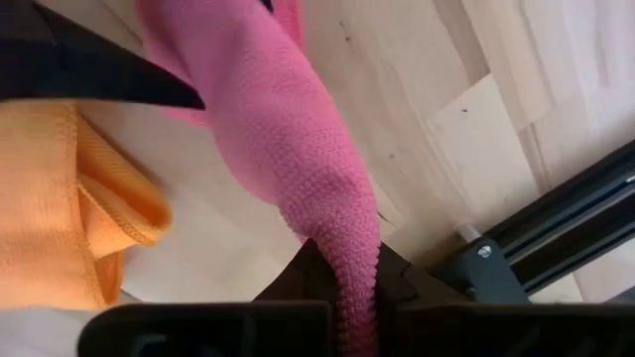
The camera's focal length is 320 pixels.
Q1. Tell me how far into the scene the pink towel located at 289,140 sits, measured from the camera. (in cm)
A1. 8.6 cm

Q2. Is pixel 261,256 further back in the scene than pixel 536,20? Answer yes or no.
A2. Yes

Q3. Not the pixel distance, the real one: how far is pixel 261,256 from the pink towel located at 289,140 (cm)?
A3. 15.7 cm

